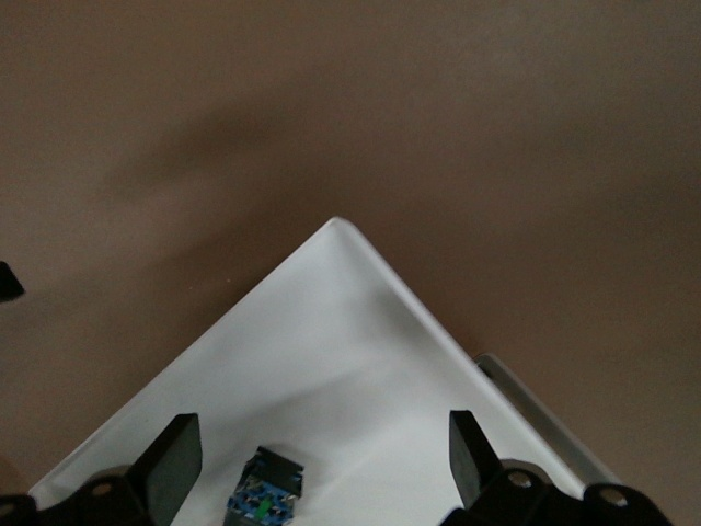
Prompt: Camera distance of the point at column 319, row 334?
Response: Maybe 10.4 inches.

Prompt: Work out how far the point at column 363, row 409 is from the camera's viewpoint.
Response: About 11.1 inches from the camera.

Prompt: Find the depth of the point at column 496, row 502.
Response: Close to 3.8 inches.

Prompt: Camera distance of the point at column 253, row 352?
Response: It's 10.3 inches away.

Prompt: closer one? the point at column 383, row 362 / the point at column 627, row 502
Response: The point at column 627, row 502 sits closer.

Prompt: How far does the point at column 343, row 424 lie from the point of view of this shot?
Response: About 11.1 inches.

